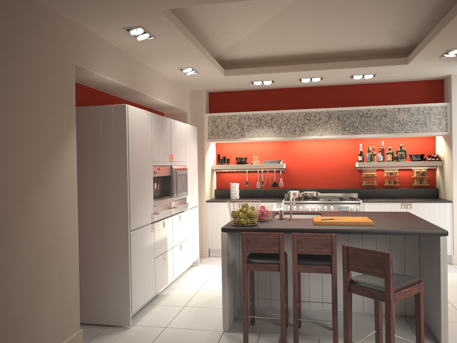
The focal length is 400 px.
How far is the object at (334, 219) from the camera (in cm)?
405.7
